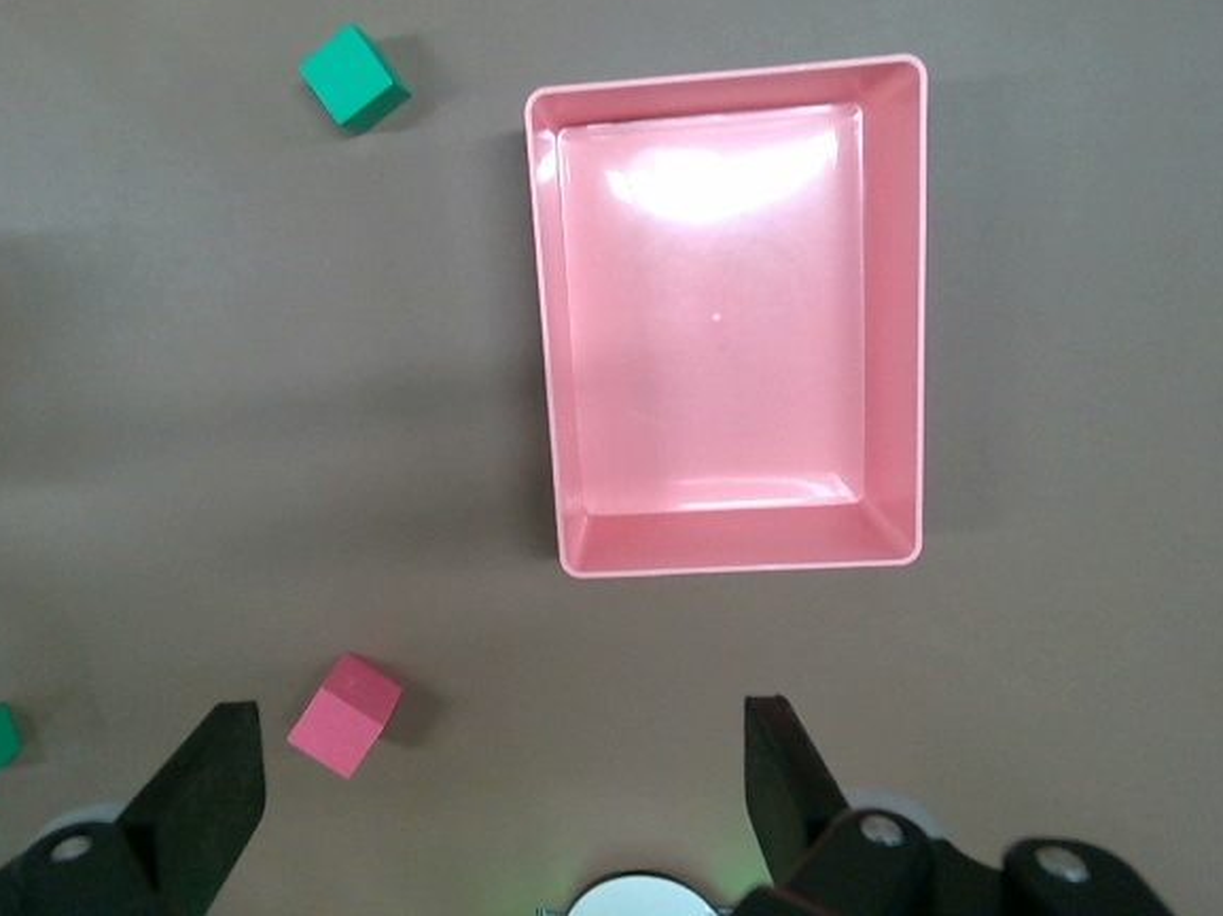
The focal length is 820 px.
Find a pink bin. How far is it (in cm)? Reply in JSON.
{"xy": [723, 537], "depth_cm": 60.1}
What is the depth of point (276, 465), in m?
0.675
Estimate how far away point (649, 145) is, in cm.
59.7
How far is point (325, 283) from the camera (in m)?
0.640
